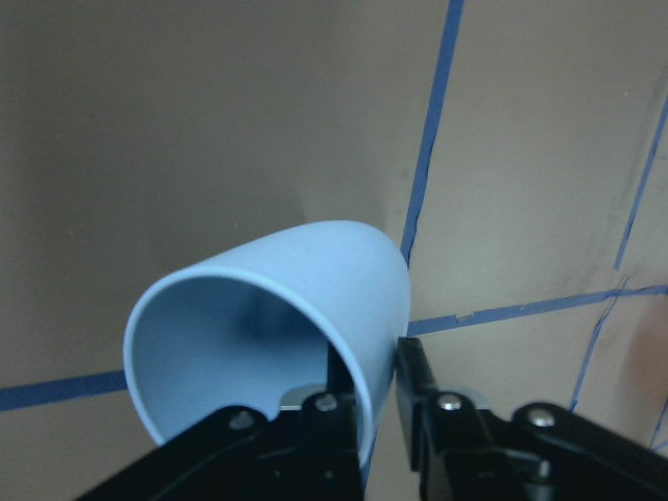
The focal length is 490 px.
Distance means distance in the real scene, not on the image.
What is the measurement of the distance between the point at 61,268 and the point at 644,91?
38.5 cm

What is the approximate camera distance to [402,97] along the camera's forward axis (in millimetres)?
236

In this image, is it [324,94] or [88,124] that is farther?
[324,94]

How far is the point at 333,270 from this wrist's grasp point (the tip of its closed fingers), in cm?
3.6

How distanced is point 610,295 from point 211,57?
0.388 m

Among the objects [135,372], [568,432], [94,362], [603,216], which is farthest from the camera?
[603,216]

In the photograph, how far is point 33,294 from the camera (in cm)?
17.6

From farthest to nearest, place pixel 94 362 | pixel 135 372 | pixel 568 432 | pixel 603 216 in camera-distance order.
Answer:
pixel 603 216 > pixel 94 362 > pixel 135 372 > pixel 568 432

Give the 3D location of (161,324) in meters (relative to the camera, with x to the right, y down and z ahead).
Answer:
(-0.061, 0.025, 0.163)

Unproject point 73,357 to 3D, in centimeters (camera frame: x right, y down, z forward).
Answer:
(-10.5, 4.2, 19.1)

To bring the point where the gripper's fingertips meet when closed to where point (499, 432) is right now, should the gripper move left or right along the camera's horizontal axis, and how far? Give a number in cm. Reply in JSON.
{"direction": "right", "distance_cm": 2.3}

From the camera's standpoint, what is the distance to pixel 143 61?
0.559 ft

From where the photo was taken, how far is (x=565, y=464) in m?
0.096

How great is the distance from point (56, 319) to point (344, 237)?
0.382ft

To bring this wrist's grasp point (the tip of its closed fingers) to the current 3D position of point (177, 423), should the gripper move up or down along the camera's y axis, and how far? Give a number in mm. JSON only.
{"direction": "down", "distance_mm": 19}

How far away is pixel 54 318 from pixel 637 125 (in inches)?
15.33

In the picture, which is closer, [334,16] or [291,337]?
[334,16]

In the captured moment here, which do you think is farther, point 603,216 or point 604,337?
point 604,337

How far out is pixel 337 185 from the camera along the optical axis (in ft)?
0.763

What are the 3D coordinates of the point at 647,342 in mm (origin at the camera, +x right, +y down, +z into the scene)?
(316, 97, 503)

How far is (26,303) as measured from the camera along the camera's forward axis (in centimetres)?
17.5

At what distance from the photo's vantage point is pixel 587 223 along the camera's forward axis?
36.6 cm

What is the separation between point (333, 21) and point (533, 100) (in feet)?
0.477

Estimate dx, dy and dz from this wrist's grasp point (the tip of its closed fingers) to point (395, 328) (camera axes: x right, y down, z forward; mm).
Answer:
(8, -9, 24)

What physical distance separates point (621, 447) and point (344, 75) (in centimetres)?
17.5

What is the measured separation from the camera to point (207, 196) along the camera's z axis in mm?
199

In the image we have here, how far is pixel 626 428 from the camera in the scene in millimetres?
550
